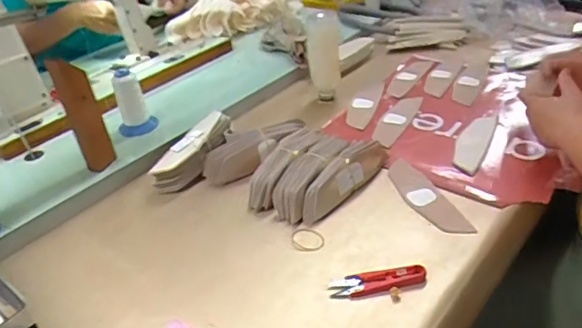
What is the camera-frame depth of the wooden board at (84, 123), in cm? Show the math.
Opposite edges: (60, 59), (105, 169)
Real span across the view ~ 18.2 cm
Span in pixels = sqrt((105 - 60)**2 + (169 - 59)**2) = 119 px
Focal length ~ 510 px
Depth = focal length * real span / span in pixels = 510 * 18.2 / 119 = 78.0 cm
